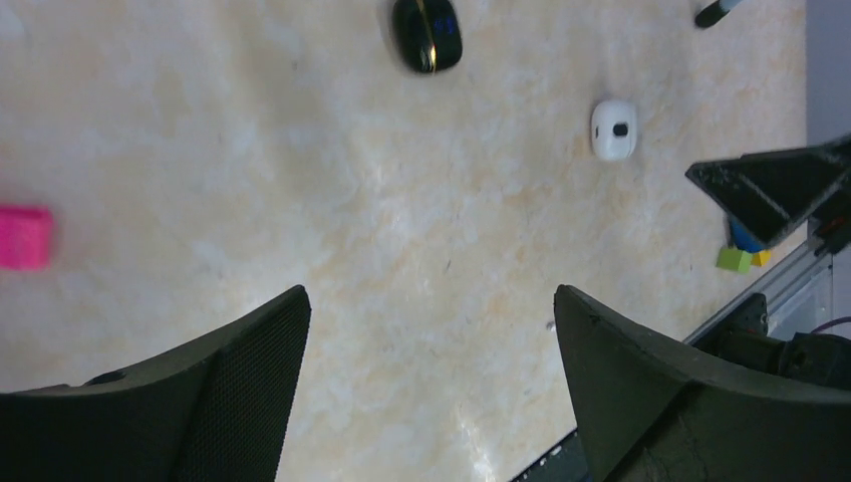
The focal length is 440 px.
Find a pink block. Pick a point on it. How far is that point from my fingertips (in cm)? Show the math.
Where the fingertips would meet: at (432, 297), depth ≈ 14.9 cm
Pink block: at (24, 237), depth ≈ 20.5 cm
Forward = object depth − fingertip depth = 20.5 − 14.9 = 5.6 cm
Right of the fingertips ≈ -19.5 cm
Down from the fingertips ≈ -2.1 cm
Distance = √(forward² + right² + down²) = √(5.6² + (-19.5)² + (-2.1)²) = 20.4 cm
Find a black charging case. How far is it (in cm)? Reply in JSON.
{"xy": [427, 33], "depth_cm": 27.9}
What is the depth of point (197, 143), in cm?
24.6
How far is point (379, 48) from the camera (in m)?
0.29
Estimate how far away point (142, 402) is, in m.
0.06
